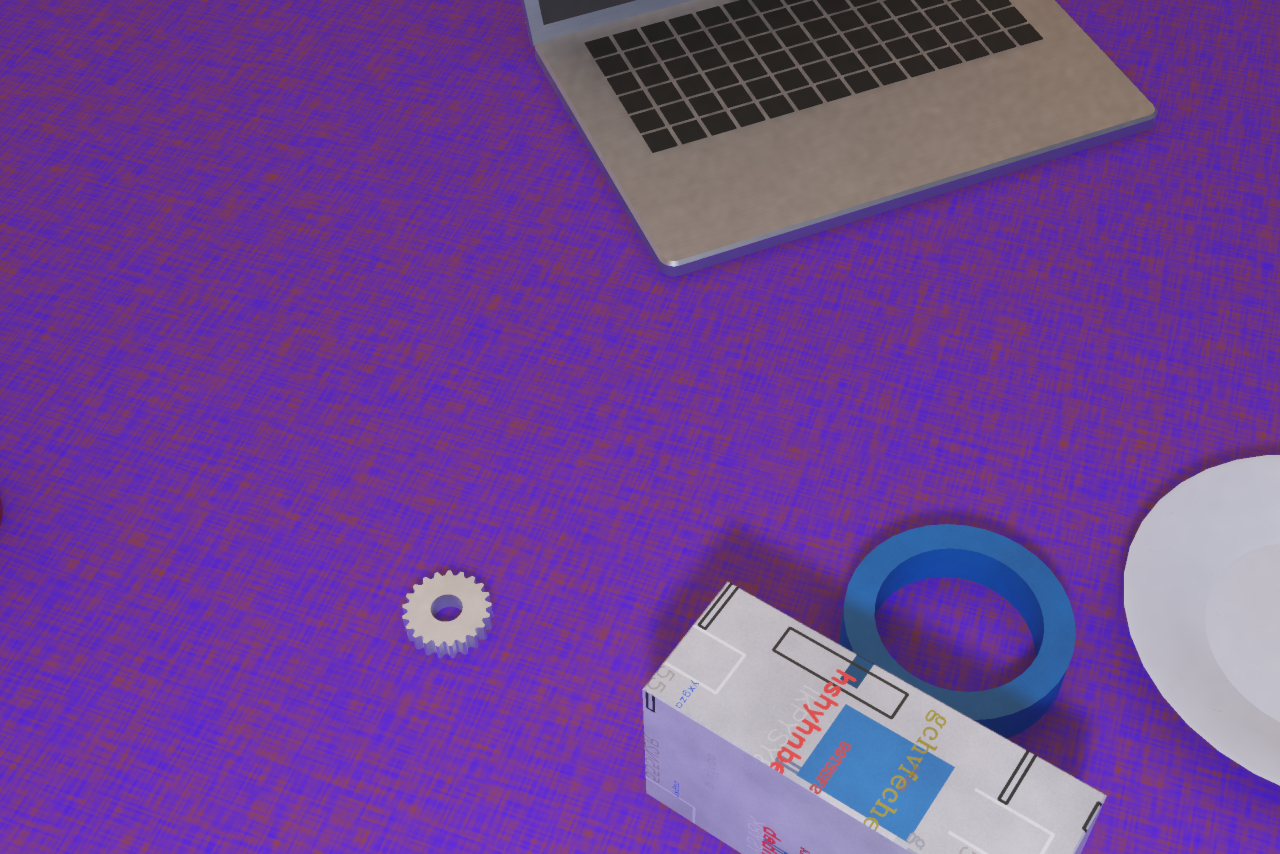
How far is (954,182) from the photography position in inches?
36.88

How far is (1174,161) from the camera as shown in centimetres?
95.6

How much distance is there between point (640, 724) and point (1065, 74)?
505mm

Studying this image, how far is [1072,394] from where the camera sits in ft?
2.777

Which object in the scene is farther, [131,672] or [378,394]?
[378,394]

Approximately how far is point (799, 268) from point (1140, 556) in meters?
0.255

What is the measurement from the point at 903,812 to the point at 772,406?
0.947 ft

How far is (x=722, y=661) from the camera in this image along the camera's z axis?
0.645m

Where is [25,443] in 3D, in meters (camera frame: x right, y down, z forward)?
(-0.318, 0.009, 0.840)

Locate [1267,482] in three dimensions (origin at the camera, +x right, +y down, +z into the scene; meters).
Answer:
(0.305, 0.027, 0.789)

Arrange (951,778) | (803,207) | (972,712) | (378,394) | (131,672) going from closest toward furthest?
1. (951,778)
2. (972,712)
3. (131,672)
4. (378,394)
5. (803,207)

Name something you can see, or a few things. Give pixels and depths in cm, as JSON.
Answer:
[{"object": "gear", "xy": [455, 629], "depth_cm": 75.2}]

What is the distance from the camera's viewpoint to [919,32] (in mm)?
1017

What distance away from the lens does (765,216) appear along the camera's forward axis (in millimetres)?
917

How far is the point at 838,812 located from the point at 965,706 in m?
0.122

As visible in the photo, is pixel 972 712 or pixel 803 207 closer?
pixel 972 712

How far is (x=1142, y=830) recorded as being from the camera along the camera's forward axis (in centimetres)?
69.4

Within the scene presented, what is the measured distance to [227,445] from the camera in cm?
83.7
